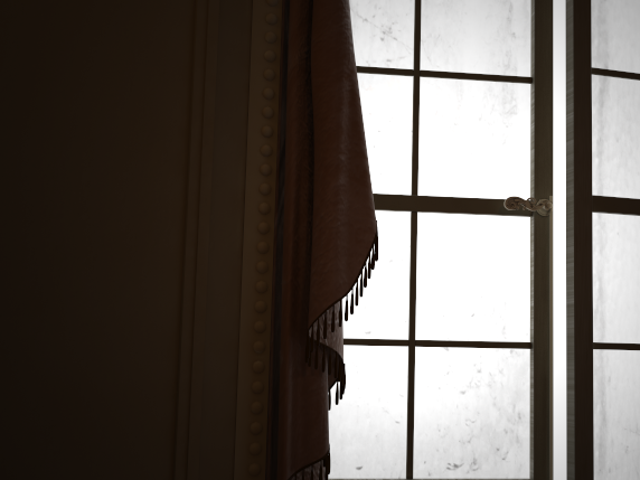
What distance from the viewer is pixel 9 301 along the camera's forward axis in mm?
1814

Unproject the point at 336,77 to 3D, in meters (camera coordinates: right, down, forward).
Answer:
(0.03, -0.31, 1.90)

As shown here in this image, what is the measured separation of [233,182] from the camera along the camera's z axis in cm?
197

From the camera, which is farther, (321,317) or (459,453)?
(459,453)

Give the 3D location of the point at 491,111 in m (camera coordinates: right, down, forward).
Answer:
(0.41, -0.30, 2.32)

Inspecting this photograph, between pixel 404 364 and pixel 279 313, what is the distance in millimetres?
374

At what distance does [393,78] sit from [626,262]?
2.25ft

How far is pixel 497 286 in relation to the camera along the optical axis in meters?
2.27

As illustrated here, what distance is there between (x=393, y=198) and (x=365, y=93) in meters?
0.26

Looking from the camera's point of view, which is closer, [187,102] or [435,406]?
[187,102]

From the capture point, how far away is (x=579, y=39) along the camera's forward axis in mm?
2218

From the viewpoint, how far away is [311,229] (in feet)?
6.36

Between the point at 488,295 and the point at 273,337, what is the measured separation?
1.87ft

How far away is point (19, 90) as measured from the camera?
186cm

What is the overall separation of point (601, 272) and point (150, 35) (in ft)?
3.57

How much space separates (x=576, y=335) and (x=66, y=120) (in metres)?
1.14

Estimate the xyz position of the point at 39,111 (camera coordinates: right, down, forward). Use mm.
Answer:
(-508, -235, 1868)

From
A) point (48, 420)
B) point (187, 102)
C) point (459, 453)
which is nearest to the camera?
point (48, 420)

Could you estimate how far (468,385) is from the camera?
2236mm

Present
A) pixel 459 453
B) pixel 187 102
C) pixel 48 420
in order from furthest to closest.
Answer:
pixel 459 453
pixel 187 102
pixel 48 420

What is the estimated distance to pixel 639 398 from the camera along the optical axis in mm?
2169

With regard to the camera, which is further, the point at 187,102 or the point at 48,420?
the point at 187,102

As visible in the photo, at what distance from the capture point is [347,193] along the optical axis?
188cm
